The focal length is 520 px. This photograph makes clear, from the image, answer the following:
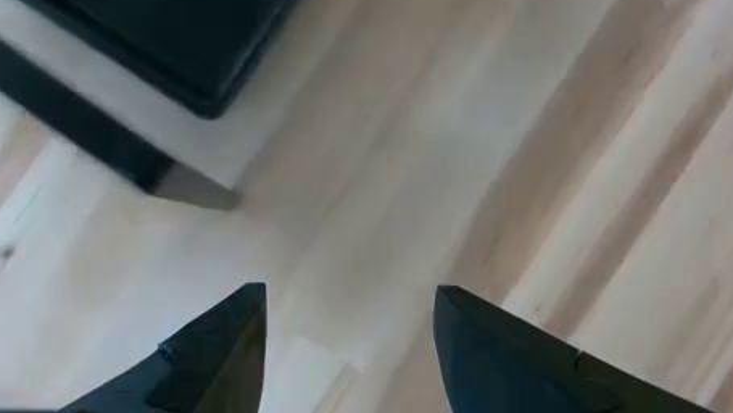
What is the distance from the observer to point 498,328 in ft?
0.281

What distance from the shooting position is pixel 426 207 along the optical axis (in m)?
0.307

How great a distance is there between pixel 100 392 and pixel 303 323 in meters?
0.240

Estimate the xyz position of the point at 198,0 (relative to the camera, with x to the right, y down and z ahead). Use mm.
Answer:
(-83, -102, 252)

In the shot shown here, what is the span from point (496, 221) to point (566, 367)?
0.802 ft

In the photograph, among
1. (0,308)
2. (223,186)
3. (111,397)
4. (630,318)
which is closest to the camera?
(111,397)

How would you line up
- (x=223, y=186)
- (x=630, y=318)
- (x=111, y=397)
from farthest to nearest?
(x=630, y=318) > (x=223, y=186) > (x=111, y=397)

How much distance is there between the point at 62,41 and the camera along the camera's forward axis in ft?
0.793

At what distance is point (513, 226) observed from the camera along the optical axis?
313 mm

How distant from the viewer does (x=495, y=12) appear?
1.040ft

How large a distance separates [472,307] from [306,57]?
19.2 centimetres

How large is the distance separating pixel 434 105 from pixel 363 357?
15.1 cm

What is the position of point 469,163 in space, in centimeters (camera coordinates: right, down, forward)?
(5.9, -2.5, 31.1)

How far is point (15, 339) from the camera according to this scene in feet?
0.896

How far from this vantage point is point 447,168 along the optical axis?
0.309 m

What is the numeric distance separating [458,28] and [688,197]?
0.556 ft

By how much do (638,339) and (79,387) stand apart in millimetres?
325

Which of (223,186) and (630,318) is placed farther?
(630,318)

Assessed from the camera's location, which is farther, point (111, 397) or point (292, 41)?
point (292, 41)

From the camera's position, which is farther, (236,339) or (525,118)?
(525,118)

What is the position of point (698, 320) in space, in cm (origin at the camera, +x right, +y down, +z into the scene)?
(19.5, 6.7, 32.5)

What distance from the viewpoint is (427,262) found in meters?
0.306

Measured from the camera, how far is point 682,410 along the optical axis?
6.3 centimetres
